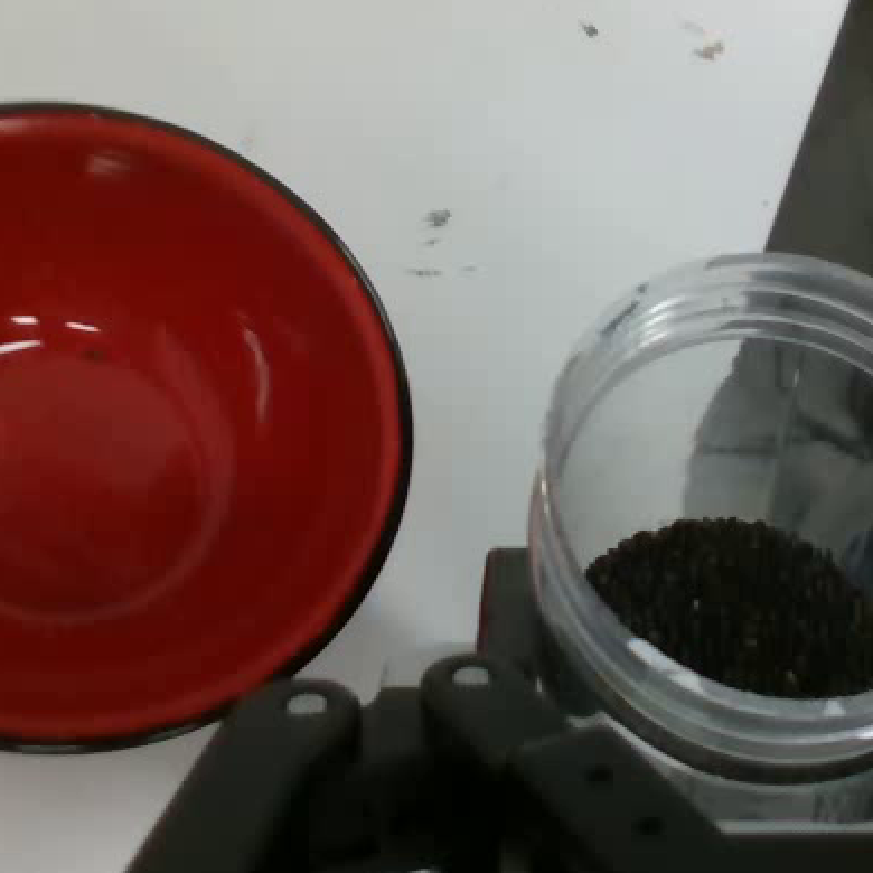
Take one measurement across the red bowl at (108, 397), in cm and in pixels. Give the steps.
Actual span: about 15.1 cm
Opposite edges: (108, 110), (108, 744)
Apparent span = 744 - 110 = 634 px
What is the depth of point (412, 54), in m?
0.444
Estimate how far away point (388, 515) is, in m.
0.325
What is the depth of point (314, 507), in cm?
34.3
